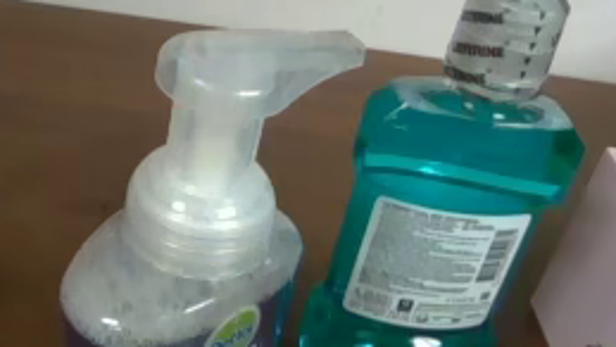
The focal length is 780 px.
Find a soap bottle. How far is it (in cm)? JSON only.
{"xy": [181, 272], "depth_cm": 20.5}
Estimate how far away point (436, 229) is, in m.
0.274
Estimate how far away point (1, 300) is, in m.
0.339
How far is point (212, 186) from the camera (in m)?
0.198
